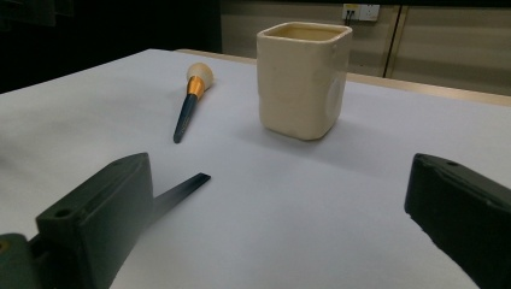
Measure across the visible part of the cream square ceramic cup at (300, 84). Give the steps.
True span ≈ 13.3 cm
Endpoints: (296, 137), (305, 23)
Span in pixels = √((305 − 296)² + (137 − 23)²) = 114 px
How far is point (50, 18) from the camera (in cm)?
22.7
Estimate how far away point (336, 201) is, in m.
0.22
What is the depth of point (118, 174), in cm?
7.0
